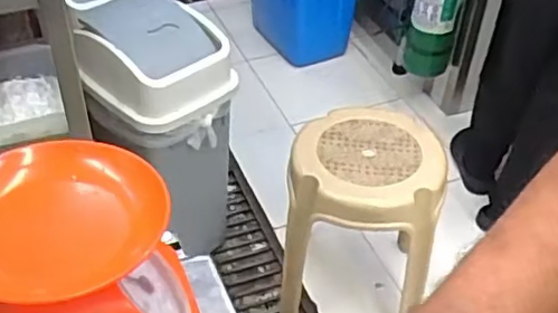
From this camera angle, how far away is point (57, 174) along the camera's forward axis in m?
0.500

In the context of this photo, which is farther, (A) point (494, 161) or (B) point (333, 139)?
(A) point (494, 161)

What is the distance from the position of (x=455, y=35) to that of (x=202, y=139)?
938mm

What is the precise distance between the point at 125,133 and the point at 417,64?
3.270ft

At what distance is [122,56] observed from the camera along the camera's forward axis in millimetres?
1349

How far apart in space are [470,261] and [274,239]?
1446 millimetres

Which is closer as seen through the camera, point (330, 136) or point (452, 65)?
point (330, 136)

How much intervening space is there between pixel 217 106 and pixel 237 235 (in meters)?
0.516

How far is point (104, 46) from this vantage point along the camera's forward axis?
1362mm

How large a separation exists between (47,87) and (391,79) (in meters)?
1.384

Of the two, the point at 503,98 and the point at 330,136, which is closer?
the point at 330,136

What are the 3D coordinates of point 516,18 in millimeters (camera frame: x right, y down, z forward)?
(507, -296, 1536)

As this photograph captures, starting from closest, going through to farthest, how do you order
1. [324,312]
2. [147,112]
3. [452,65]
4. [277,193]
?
1. [147,112]
2. [324,312]
3. [277,193]
4. [452,65]

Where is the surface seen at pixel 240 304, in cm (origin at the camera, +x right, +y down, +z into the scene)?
(-9.3, 36.4, 165.7)

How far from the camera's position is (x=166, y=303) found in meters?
0.565

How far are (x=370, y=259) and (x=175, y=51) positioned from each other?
2.393 feet

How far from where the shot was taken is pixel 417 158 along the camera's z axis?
1406 mm

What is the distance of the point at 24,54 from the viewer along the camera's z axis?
1385 mm

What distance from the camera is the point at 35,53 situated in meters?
1.392

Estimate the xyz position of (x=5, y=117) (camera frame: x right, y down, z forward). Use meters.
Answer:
(-0.529, -0.075, 1.280)

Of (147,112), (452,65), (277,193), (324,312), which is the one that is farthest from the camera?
(452,65)

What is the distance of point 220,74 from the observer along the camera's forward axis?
141.9 centimetres

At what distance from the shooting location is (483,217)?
188.6cm
